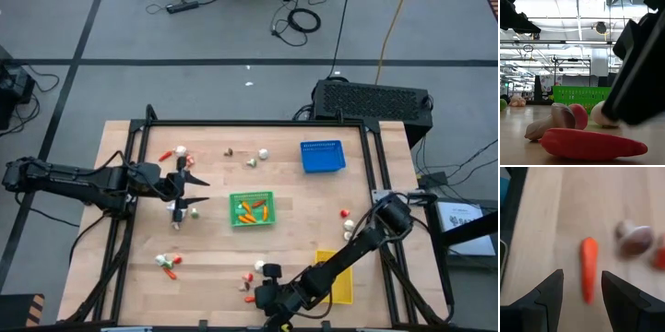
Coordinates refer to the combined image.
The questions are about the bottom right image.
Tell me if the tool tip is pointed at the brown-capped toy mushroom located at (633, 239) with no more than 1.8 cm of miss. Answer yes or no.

no

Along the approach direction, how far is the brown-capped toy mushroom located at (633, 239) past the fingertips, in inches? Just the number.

0.6

